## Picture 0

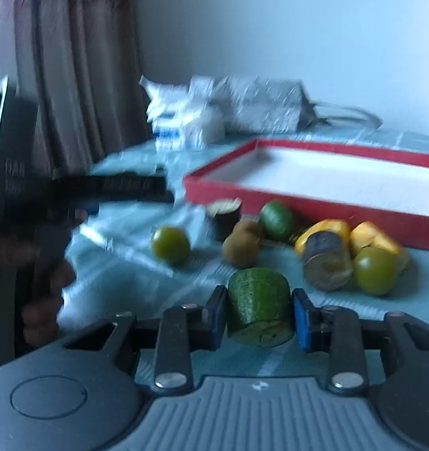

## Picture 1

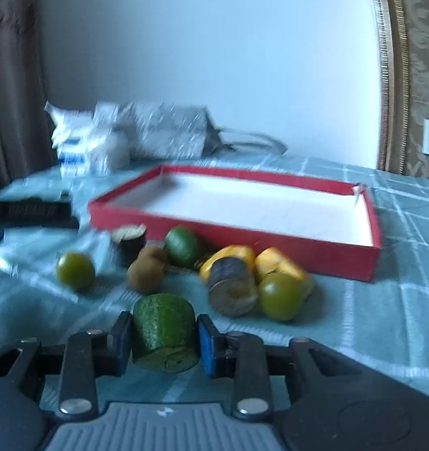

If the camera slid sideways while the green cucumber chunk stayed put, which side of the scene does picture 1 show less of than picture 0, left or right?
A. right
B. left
B. left
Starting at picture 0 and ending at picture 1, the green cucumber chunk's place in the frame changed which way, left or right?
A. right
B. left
B. left
